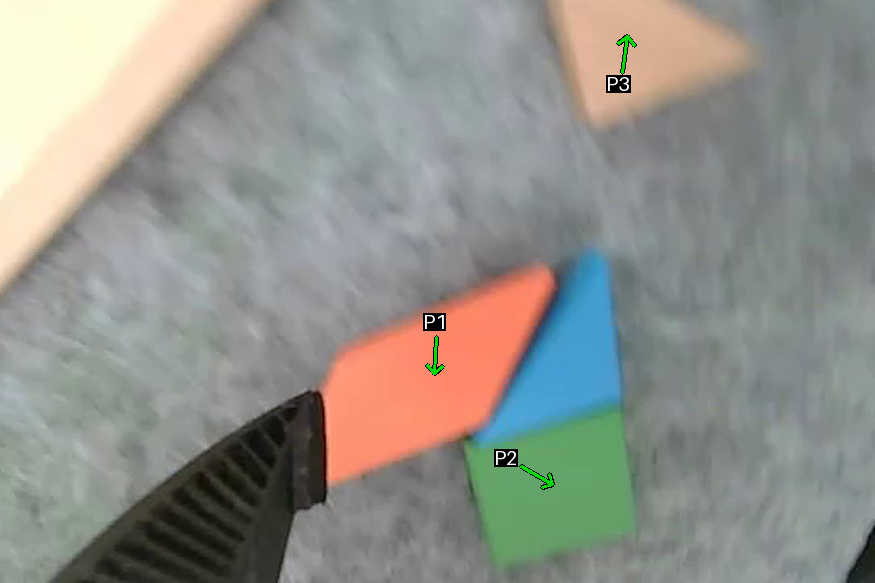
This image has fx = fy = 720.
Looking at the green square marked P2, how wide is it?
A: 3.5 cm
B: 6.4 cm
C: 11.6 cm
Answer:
A
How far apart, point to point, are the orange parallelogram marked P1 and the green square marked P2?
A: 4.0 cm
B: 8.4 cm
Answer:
A
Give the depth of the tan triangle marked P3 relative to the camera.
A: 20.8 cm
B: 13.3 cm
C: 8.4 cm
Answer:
B
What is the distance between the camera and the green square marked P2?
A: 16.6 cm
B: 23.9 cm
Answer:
A
